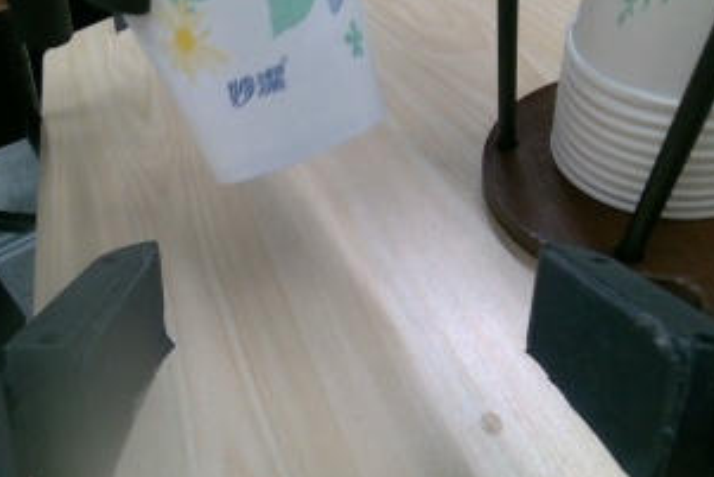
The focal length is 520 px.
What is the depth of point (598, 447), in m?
0.14
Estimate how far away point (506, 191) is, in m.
0.19
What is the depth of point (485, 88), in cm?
24.8
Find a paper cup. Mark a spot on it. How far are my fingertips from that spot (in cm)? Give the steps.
Where the fingertips would meet: pixel (340, 278), depth ≈ 11.2 cm
Paper cup: pixel (250, 32), depth ≈ 12.0 cm
Ahead = object depth - fingertip depth = 12.0 - 11.2 = 0.8 cm
Right of the fingertips ≈ -2.0 cm
Down from the fingertips ≈ -5.7 cm
Total distance = √(ahead² + right² + down²) = √(0.8² + (-2.0)² + (-5.7)²) = 6.1 cm
